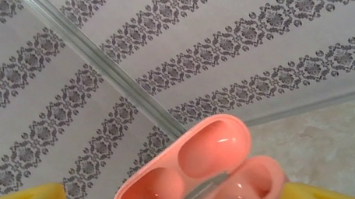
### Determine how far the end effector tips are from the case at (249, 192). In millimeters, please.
about 32 mm

